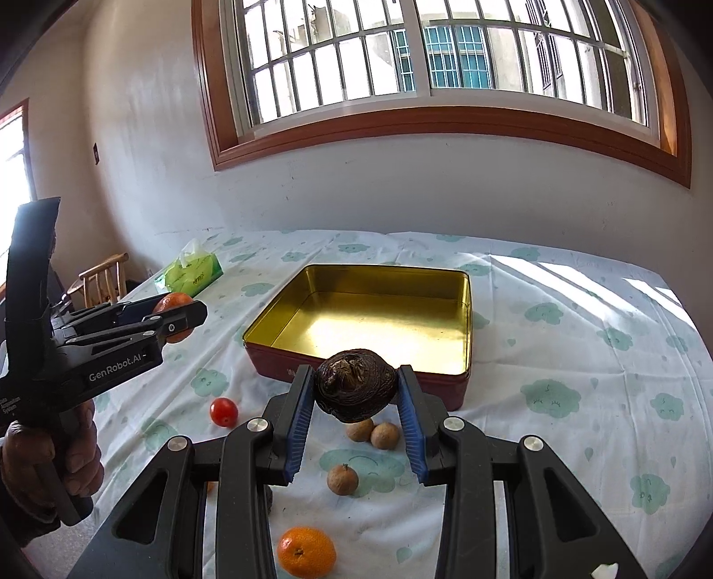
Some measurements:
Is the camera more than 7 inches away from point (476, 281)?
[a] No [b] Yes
b
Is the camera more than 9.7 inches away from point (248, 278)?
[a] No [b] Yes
b
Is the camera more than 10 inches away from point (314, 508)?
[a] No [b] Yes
a
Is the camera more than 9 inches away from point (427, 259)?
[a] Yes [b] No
a
